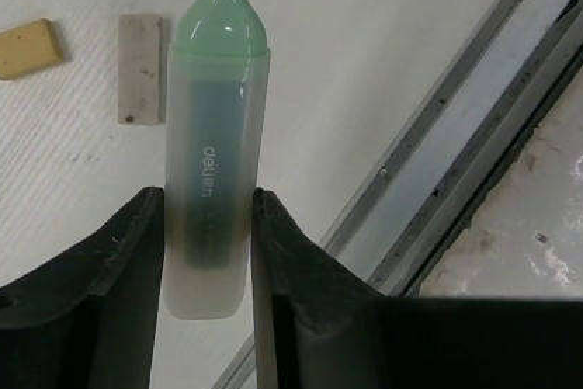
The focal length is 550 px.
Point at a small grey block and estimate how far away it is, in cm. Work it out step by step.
Position in the image: (139, 30)
Edge pixels: (140, 14), (140, 124)
Span in the image = 124 - 14 = 110 px
Physical span: about 5.3 cm
Distance from the camera = focal length * physical span / span in the image = 550 * 5.3 / 110 = 26.5 cm
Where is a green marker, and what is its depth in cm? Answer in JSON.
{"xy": [218, 51], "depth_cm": 12.1}
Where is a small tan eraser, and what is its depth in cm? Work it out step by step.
Position in the image: (27, 48)
Edge pixels: (16, 28), (32, 70)
Span in the image = sqrt((32 - 16)^2 + (70 - 28)^2) = 45 px
Physical span: about 2.2 cm
Distance from the camera = focal length * physical span / span in the image = 550 * 2.2 / 45 = 26.9 cm
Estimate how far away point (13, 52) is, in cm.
27.0
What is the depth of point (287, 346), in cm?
5.4
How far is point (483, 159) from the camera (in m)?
0.289
